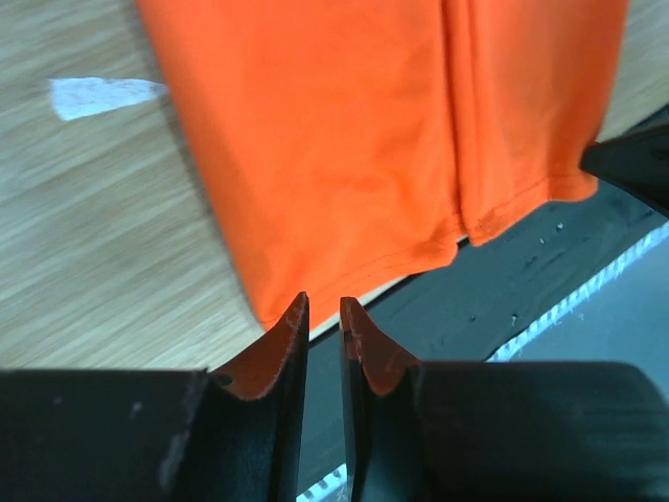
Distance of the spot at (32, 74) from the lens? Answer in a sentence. Measured from the camera, the spot at (32, 74) is 12.0 centimeters away.
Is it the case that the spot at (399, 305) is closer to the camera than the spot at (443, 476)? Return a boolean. False
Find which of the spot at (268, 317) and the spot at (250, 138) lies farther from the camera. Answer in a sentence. Of the spot at (268, 317) and the spot at (250, 138), the one with the larger depth is the spot at (268, 317).
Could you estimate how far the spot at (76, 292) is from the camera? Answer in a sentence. In camera coordinates, the spot at (76, 292) has a depth of 15.2 centimeters.
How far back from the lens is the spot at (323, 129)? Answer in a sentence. The camera sees the spot at (323, 129) at a depth of 16.6 centimeters.
